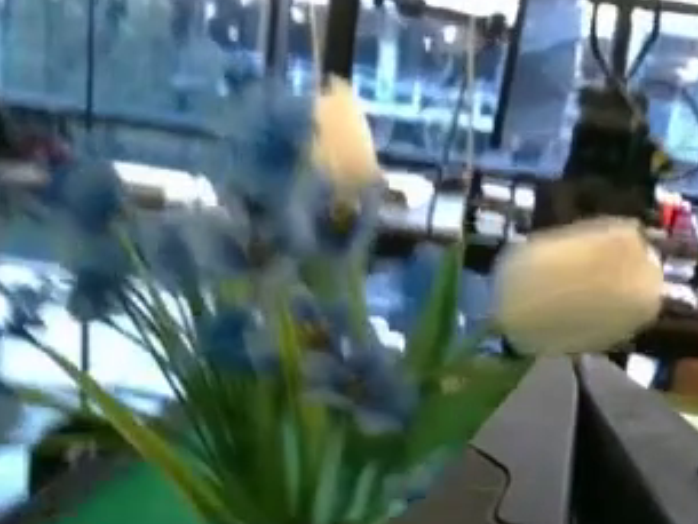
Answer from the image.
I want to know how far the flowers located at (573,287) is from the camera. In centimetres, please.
18.3 cm.
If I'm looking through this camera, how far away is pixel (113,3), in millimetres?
3528 mm.
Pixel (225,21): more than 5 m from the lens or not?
No.
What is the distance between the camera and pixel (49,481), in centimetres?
65.0 cm.
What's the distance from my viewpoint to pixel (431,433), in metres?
0.234 m.
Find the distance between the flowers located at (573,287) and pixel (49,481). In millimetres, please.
575 mm.
